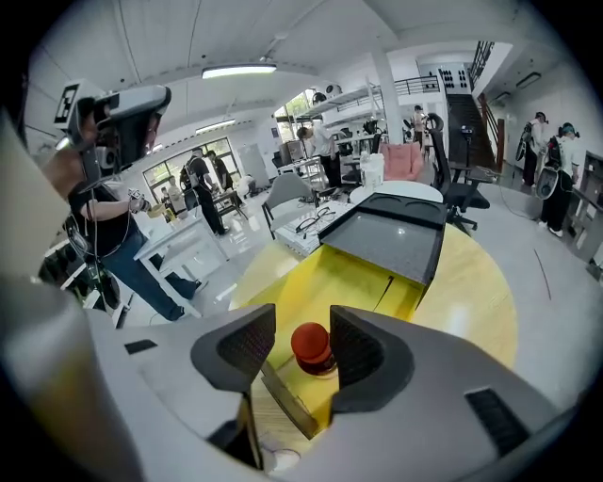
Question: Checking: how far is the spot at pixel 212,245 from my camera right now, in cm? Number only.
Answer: 104.7

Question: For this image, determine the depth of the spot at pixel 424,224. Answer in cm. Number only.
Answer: 23.2

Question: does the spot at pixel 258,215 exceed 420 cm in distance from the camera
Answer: No.

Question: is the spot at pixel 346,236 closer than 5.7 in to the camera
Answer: No.

